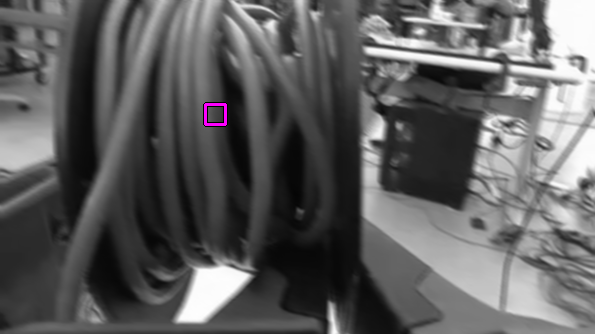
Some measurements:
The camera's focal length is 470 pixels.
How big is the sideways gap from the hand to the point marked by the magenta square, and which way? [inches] 0.9 left
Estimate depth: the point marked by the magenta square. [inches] 3.0
